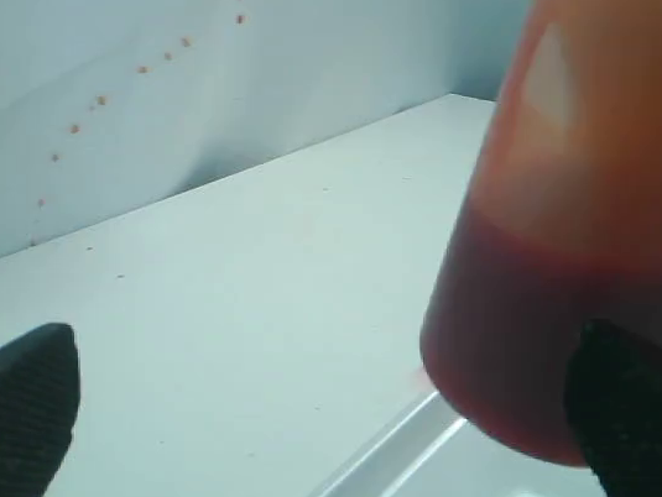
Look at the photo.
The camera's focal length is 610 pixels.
Question: Depth estimate for pixel (606, 437), please. (Unit: inches) Number only.
Answer: 3.8

Question: Is pixel (384, 267) out past 10 inches from the camera? (yes/no)
Answer: yes

Question: Would you say pixel (329, 195) sits under 46 inches away from the camera? (yes/no)
Answer: yes

